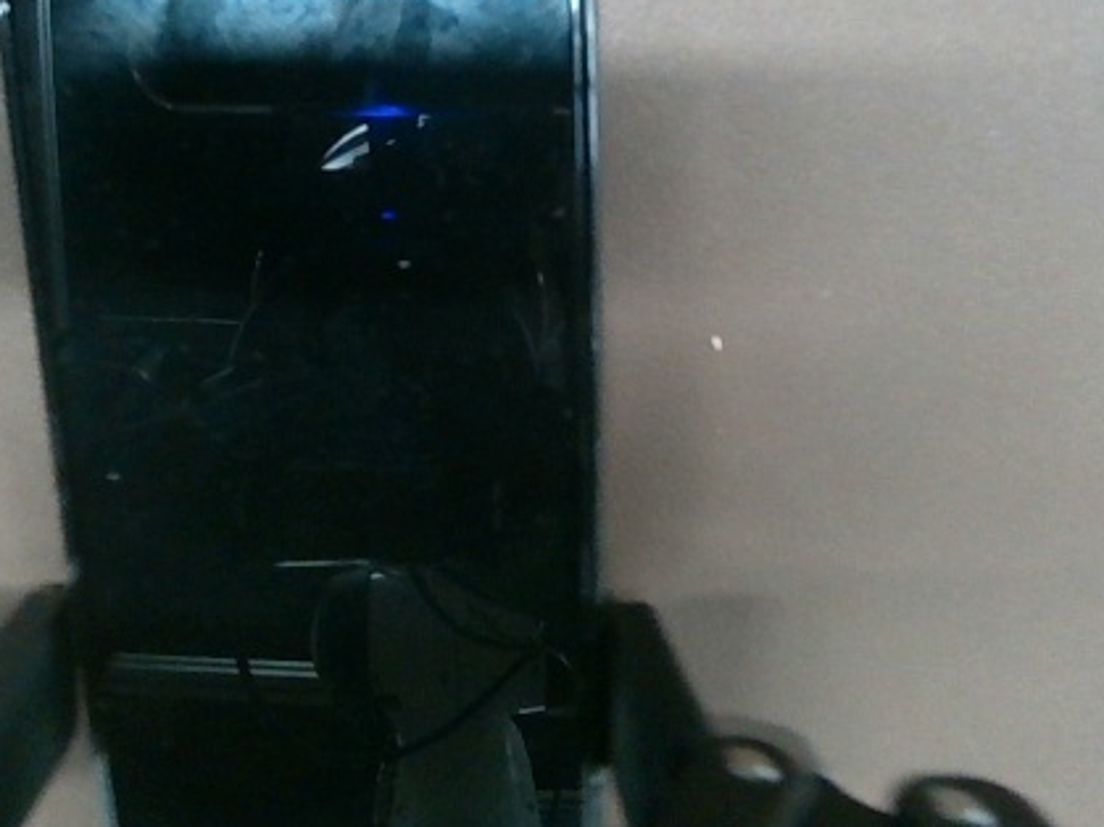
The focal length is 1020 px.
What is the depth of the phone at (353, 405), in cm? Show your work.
Physical size ≈ 6.8 cm
Edges: (50, 411), (593, 401)
Size in pixels = sqrt((593 - 50)^2 + (411 - 401)^2) = 543 px
Distance = focal length * physical size / size in pixels = 1020 * 6.8 / 543 = 12.8 cm
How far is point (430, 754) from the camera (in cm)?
13.5
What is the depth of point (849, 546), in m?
0.15
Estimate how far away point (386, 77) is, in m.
0.12
